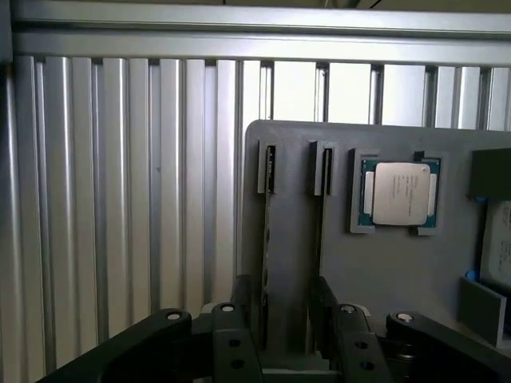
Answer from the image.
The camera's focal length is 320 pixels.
(1) To have a horizontal scan of the image reach the grey holder block at (481, 306) before the processor chip at (402, 193), should it begin at the left or right edge?
Solution: right
(2) After a left-right flip of the image, is the processor chip at (402, 193) to the right or left of the grey holder block at (481, 306)?
Solution: right
